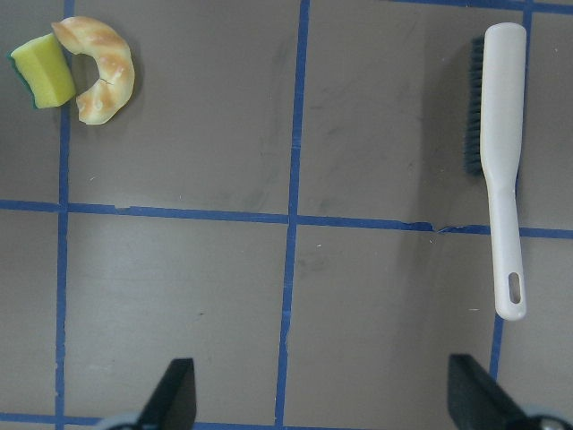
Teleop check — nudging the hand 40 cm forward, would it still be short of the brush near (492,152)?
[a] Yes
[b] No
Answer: b
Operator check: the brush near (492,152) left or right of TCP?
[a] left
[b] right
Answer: b
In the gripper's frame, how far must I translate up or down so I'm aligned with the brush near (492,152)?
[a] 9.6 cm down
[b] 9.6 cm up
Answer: b
